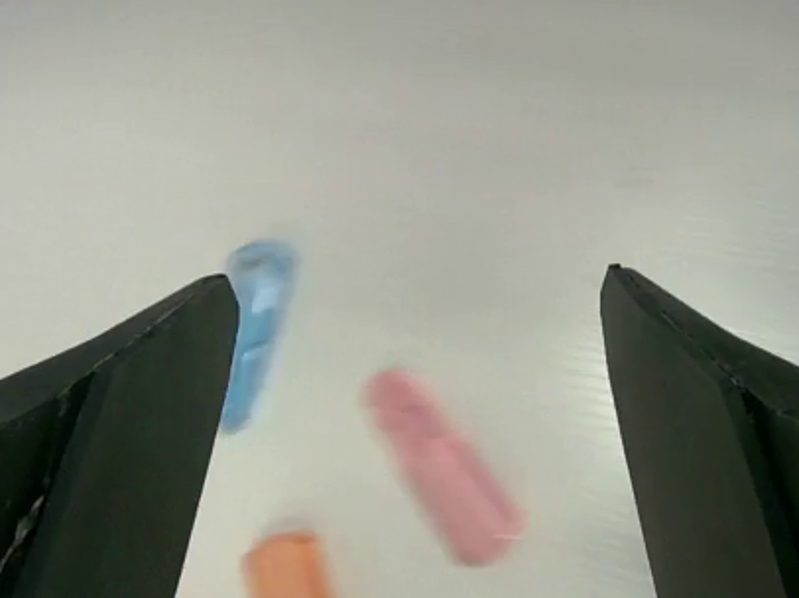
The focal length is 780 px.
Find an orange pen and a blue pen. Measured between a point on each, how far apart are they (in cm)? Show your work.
Orange pen: at (286, 571), depth ≈ 30.4 cm
Blue pen: at (258, 266), depth ≈ 37.7 cm
Offset in the image plane ≈ 11.6 cm
Depth offset = 37.7 - 30.4 = 7.3 cm
Total distance = √(offset in the image plane² + depth offset²) = √(11.6² + 7.3²) = 13.7 cm
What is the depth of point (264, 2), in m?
0.46
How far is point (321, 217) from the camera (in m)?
0.38
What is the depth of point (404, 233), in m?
0.37
